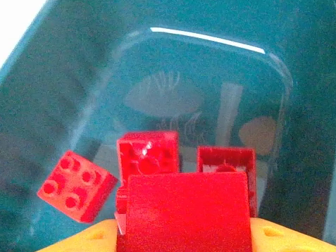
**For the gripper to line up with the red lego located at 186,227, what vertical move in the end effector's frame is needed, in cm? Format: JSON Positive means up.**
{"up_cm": 1.2}

